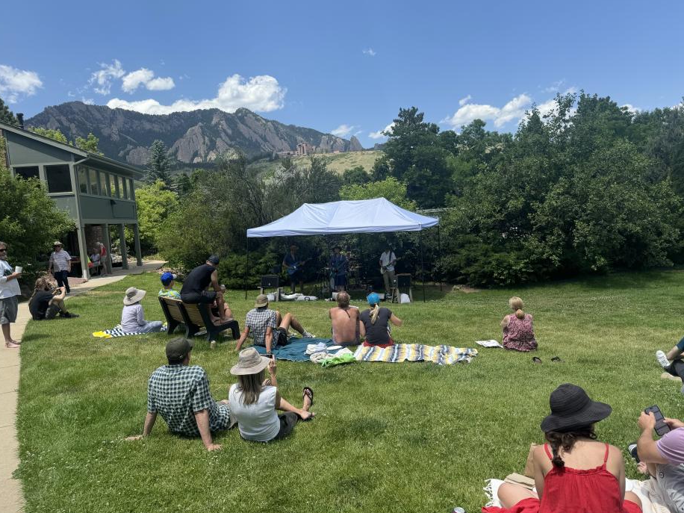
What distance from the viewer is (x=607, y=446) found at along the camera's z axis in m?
2.28

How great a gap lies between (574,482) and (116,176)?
24.6 metres

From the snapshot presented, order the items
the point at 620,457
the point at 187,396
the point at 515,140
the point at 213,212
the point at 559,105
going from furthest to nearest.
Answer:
the point at 515,140
the point at 559,105
the point at 213,212
the point at 187,396
the point at 620,457

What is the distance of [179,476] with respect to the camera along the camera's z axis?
3.41 meters

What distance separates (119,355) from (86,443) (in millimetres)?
3039

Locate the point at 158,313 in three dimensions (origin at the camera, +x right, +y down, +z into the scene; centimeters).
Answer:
(-433, 134, 1074)

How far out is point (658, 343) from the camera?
25.1 feet

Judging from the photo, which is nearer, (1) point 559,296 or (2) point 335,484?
(2) point 335,484

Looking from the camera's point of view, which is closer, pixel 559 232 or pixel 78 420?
pixel 78 420

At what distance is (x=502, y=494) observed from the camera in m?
2.85

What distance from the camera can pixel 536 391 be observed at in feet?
16.1

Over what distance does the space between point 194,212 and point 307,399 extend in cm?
1465

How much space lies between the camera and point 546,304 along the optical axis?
40.7ft

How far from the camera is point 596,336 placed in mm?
8409

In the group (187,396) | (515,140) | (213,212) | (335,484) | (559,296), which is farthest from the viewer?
(515,140)

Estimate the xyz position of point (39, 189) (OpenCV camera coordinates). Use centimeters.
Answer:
(-954, -212, 1437)

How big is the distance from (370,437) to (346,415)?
0.51 metres

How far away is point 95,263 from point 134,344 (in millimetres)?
14095

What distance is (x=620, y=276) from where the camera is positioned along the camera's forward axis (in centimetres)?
1610

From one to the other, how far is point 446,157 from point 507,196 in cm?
5267

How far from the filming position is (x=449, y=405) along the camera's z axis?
4562mm

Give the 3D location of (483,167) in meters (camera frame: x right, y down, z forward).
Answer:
(7.39, -4.64, 23.71)

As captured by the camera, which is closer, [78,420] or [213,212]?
[78,420]
